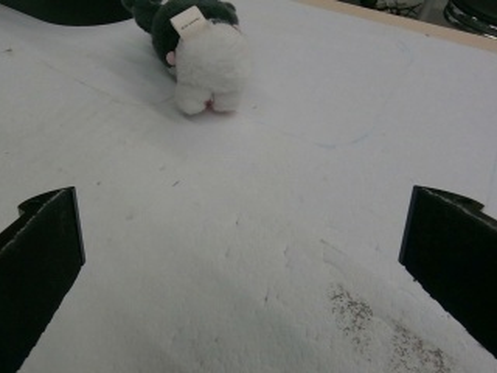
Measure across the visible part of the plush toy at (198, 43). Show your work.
Actual size ~ 5.8 cm
Opposite edges: (163, 63), (236, 24)
Size in the image = sqrt((236 - 163)**2 + (63 - 24)**2) = 83 px
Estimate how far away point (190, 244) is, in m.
0.17
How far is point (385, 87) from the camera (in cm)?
25.5
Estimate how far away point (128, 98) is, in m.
0.25
